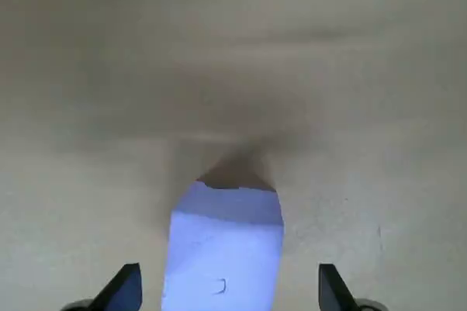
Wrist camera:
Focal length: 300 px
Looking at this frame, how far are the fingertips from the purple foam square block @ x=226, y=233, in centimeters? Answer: 2.2
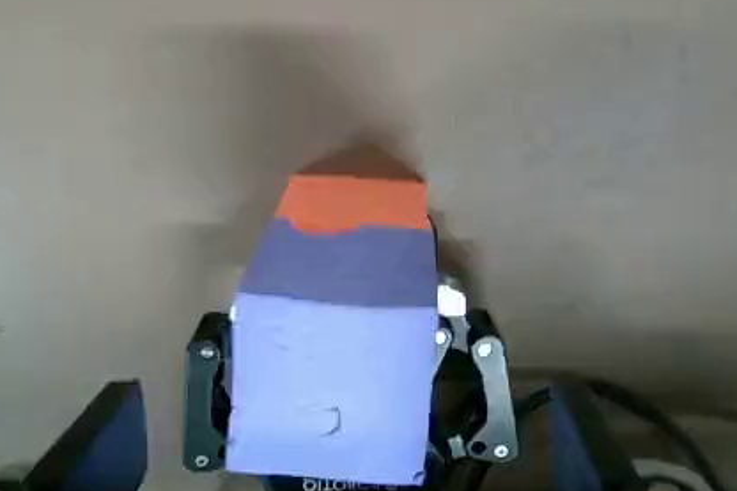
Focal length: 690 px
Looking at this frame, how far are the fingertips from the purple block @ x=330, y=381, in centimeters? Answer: 4.3
